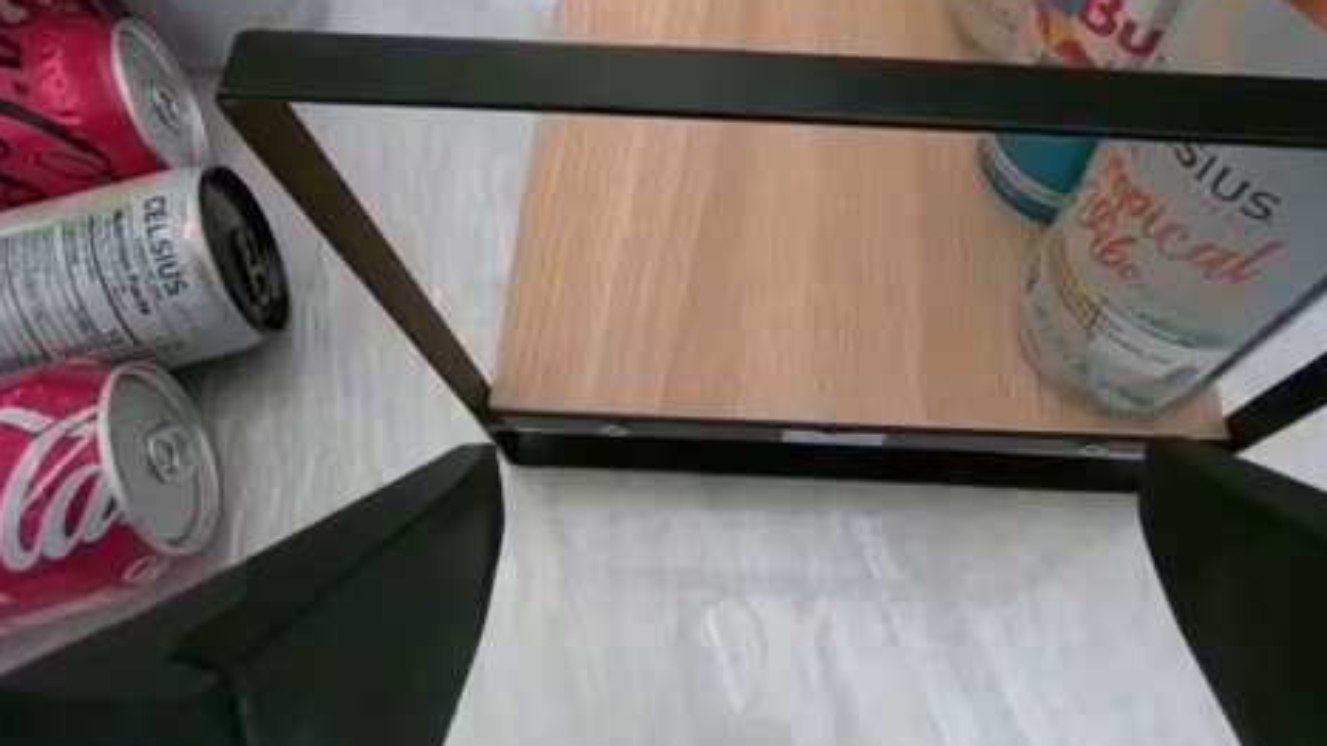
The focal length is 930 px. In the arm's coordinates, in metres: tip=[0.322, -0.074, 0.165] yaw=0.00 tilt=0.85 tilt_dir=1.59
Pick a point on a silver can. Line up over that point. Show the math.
Silver can: at (112, 273)
Spot straight below the gripper: (786, 698)
Gap right in the picture ≈ -0.186 m
Gap up in the picture ≈ 0.101 m
Picture right, in the arm's axes = (cos(yaw), sin(yaw)) = (cos(0.00), sin(0.00)) = (1.000, 0.000)
Picture up, in the arm's axes = (-sin(yaw), cos(yaw)) = (0.000, 1.000)
Move = gap right · picture right + gap up · picture up = -0.186 · (1.000, 0.000) + 0.101 · (0.000, 1.000) = (-0.186, 0.101) m
New position = tip + move = (0.322, -0.074) + (-0.186, 0.101) = (0.136, 0.027) m
Distance to move = √((-0.186)² + 0.101²) = 0.212 m
Lined up before moving (within 0.02 m)? 0.212 ≥ 0.02, so no
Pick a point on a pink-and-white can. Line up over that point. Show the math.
Pink-and-white can: at (24, 486)
Spot straight below the gripper: (786, 698)
Gap right in the picture ≈ -0.182 m
Gap up in the picture ≈ 0.037 m
Picture right, in the arm's axes = (cos(yaw), sin(yaw)) = (cos(0.00), sin(0.00)) = (1.000, 0.000)
Picture up, in the arm's axes = (-sin(yaw), cos(yaw)) = (0.000, 1.000)
Move = gap right · picture right + gap up · picture up = -0.182 · (1.000, 0.000) + 0.037 · (0.000, 1.000) = (-0.182, 0.037) m
New position = tip + move = (0.322, -0.074) + (-0.182, 0.037) = (0.140, -0.037) m
Distance to move = √((-0.182)² + 0.037²) = 0.186 m
Lined up before moving (within 0.02 m)? 0.186 ≥ 0.02, so no
